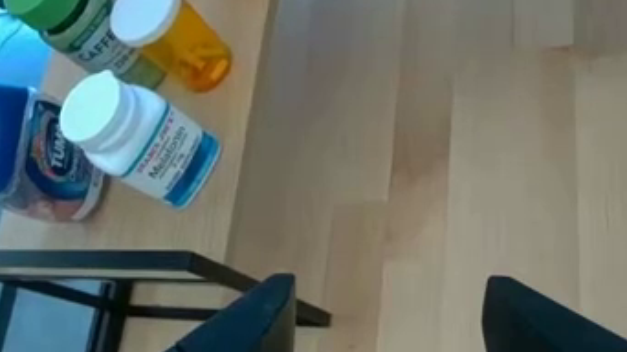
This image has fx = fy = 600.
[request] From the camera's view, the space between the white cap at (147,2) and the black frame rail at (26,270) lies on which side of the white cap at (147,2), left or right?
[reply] Left.
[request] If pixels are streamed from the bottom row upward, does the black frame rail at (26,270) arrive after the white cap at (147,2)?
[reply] No.
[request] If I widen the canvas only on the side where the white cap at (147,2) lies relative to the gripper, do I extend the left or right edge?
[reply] Left.
